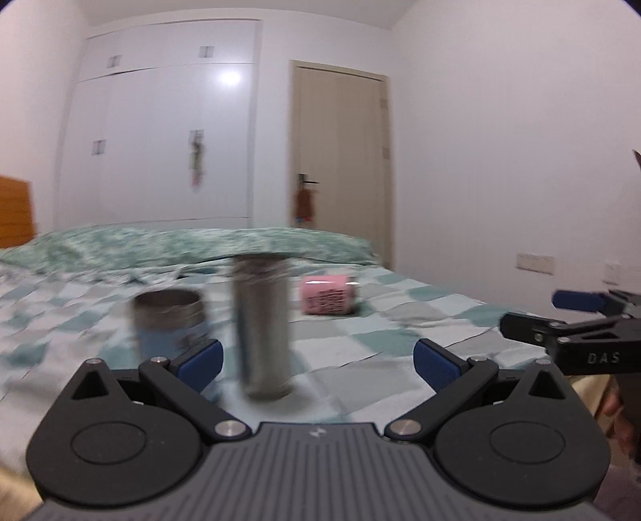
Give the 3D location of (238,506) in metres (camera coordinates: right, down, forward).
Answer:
(-0.013, 0.040, 0.037)

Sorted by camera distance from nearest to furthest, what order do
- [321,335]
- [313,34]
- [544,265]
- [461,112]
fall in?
[321,335]
[544,265]
[461,112]
[313,34]

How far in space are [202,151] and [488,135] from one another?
1996mm

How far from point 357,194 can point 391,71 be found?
1.30 m

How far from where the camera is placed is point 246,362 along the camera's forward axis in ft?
0.94

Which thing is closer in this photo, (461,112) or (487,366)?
(487,366)

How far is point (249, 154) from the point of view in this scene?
2.15 meters

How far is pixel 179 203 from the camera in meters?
2.05

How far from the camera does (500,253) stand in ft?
4.96

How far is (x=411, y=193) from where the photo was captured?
2317mm

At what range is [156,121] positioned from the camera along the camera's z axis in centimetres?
190.1

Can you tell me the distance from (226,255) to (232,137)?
1.46 m

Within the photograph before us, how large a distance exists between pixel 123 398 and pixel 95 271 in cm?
110.7

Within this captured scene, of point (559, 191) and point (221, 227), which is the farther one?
point (221, 227)

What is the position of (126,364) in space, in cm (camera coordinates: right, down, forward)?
(-24.6, 12.6, 31.5)

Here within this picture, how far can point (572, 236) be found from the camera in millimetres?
1039

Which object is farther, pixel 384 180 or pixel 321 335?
pixel 384 180

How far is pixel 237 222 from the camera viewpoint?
2196 mm

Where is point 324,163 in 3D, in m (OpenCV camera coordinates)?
(0.058, -0.838, 2.328)

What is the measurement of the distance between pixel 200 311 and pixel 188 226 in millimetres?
2068

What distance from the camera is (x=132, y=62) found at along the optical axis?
1.74 metres

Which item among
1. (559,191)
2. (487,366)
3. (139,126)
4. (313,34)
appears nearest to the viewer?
(487,366)

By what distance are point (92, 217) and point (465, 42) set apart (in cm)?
303.9
